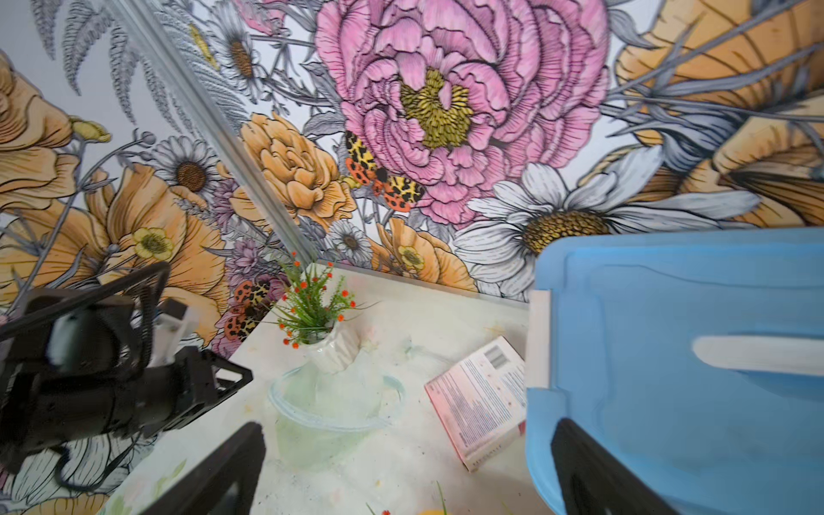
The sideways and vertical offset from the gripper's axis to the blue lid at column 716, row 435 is 18.5 cm to the right and 7.1 cm down.
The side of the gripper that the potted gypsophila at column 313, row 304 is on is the left.
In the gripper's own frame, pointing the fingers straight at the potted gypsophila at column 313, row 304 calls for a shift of 15.4 cm to the left and 17.5 cm down.
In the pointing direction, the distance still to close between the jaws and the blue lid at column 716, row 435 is 5.1 cm.
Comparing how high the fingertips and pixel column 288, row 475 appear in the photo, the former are higher.
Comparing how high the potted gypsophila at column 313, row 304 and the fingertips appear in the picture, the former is higher.
